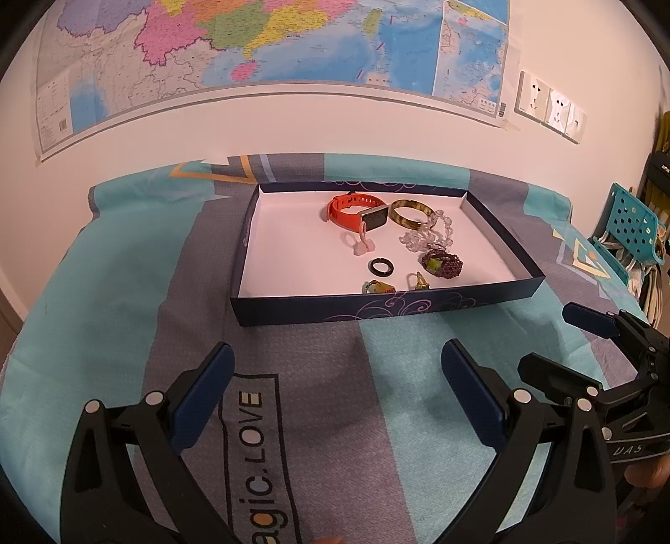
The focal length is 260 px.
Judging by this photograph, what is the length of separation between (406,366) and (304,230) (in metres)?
0.175

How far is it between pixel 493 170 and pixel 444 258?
30.7cm

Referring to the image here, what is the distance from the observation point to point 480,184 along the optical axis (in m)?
0.398

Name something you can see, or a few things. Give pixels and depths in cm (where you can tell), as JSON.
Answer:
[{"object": "orange watch", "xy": [351, 211]}, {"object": "dark blue tray", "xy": [377, 308], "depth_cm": 18.9}]

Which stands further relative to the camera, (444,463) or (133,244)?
(133,244)

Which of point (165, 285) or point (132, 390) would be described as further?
point (165, 285)

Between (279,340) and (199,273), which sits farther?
(199,273)

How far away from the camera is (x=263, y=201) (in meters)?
0.307

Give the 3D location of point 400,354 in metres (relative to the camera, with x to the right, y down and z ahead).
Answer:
(0.046, 0.061, 0.176)

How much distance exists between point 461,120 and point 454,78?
77 millimetres

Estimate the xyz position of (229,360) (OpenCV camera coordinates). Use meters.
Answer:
(-0.046, 0.038, 0.097)

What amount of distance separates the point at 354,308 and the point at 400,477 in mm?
121

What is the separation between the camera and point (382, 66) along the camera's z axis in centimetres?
27.7

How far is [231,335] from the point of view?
0.175 metres

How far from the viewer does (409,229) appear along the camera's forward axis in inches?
11.53

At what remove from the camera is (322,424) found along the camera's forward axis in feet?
0.446

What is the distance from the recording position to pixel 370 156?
0.365 metres

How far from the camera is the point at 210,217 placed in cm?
28.5
